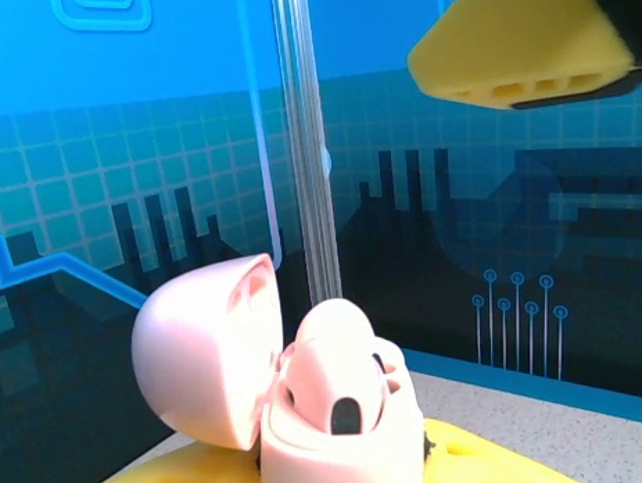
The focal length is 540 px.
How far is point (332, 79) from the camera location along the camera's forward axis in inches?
30.84

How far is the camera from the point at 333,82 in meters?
0.783

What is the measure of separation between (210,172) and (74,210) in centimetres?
18.7

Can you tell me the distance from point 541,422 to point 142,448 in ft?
1.545

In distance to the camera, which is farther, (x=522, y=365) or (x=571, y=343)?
(x=522, y=365)

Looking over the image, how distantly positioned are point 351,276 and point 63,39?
51.1 centimetres

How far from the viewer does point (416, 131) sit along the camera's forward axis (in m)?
0.726

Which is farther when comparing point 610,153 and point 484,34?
point 610,153

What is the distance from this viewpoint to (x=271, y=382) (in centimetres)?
7.2

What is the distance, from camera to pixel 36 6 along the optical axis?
0.529m

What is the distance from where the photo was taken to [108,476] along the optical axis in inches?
24.07

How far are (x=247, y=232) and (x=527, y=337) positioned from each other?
40.8 centimetres

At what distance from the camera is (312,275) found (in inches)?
34.24

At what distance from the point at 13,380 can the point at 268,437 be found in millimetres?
564

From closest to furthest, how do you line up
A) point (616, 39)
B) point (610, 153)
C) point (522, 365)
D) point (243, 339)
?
point (243, 339), point (616, 39), point (610, 153), point (522, 365)

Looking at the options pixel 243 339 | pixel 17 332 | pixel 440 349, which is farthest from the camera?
pixel 440 349

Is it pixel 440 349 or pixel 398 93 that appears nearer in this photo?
pixel 398 93

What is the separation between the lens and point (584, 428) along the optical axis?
1.909 feet

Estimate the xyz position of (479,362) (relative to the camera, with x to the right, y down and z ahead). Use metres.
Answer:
(0.227, 0.174, 0.763)

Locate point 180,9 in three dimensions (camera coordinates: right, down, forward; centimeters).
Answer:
(-16.7, -27.8, 65.6)

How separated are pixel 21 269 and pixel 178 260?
18.4 centimetres

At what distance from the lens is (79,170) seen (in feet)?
1.873

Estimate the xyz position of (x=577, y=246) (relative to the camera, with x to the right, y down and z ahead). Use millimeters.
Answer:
(308, 6, 637)
